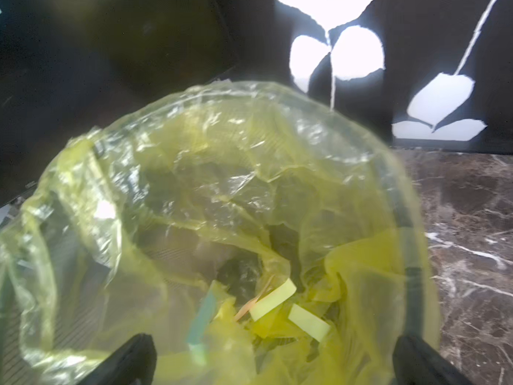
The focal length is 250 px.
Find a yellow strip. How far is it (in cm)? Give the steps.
Pixel: (285, 291)
Opposite edges: (251, 316), (294, 284)
Size in pixels = sqrt((294 - 251)^2 + (316 - 284)^2) = 54 px
Actual size: about 6.7 cm
Distance = focal length * actual size / size in pixels = 250 * 6.7 / 54 = 31.0 cm
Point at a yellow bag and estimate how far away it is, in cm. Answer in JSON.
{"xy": [234, 195], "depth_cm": 27.4}
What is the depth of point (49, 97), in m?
0.25
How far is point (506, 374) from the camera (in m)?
0.29
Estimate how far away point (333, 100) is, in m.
0.44
